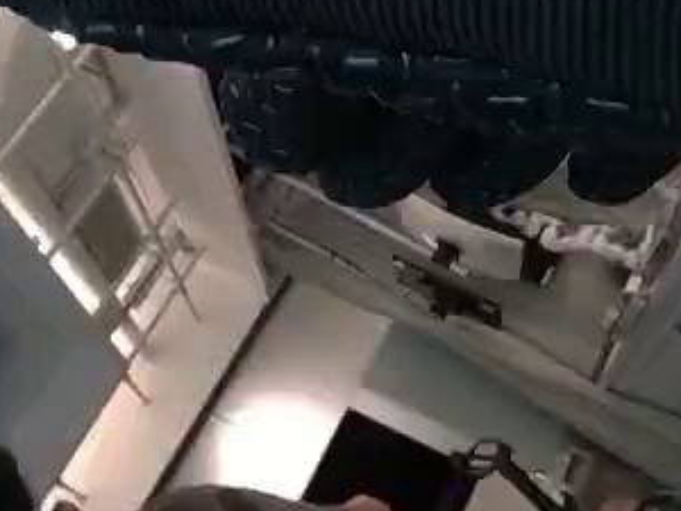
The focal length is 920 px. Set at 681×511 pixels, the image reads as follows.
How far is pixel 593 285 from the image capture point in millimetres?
4691

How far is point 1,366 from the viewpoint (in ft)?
11.645

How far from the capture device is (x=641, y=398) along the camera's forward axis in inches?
164.76

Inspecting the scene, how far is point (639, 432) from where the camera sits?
418.4 cm

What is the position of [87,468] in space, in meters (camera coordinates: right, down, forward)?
(-1.290, 1.092, 4.655)

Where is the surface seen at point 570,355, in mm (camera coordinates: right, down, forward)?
(1160, 504, 4535)

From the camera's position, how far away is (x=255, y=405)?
4.712 m

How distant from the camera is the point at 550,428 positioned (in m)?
4.463

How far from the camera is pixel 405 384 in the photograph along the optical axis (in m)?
4.652

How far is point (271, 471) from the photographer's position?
455.9 cm

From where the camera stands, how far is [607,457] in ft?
14.103
